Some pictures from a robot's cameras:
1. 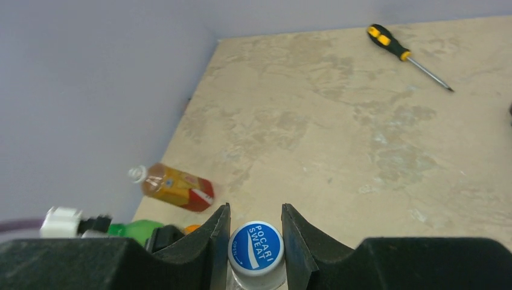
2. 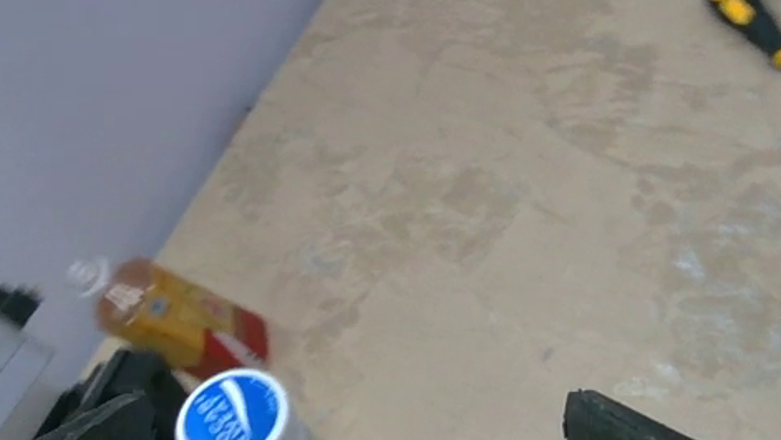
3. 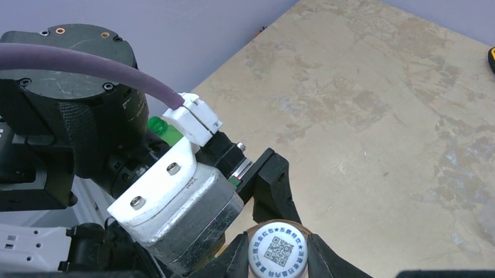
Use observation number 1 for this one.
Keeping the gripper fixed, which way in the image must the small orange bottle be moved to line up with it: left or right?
Right
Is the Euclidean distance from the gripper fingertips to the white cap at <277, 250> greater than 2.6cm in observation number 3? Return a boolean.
False
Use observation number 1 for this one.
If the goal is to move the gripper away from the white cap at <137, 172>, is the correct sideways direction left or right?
Right
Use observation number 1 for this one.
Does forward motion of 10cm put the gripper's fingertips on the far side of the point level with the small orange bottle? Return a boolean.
False
